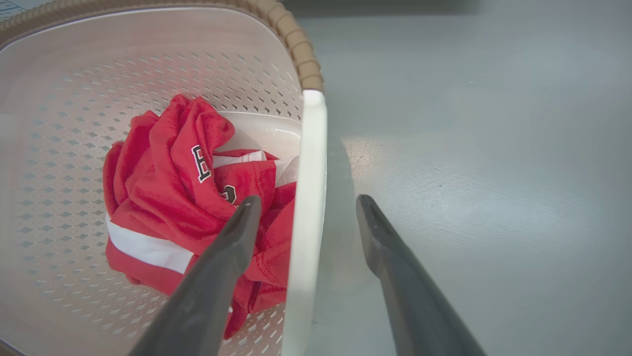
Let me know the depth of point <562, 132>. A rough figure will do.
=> Depth: 21 cm.
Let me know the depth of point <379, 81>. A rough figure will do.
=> Depth: 25 cm.
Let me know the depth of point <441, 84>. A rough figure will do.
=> Depth: 23 cm.
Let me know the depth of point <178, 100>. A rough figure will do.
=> Depth: 21 cm.
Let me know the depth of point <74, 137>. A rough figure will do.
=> Depth: 22 cm.
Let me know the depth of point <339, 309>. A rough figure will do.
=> Depth: 23 cm.
